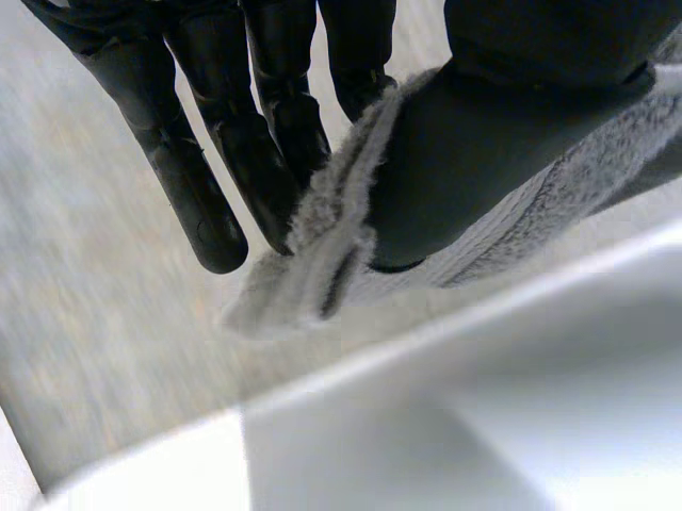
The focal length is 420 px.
the spot at pixel (188, 452) vs the spot at pixel (322, 356) farther = spot at pixel (322, 356)
the spot at pixel (54, 457) depth from viewpoint (cm) = 52
depth at the spot at pixel (78, 117) (cm) = 51
estimated depth of the spot at pixel (389, 362) (cm) = 56
the spot at pixel (59, 264) camera depth (cm) = 51
d(the spot at pixel (389, 362), the spot at pixel (188, 452)) (cm) = 27
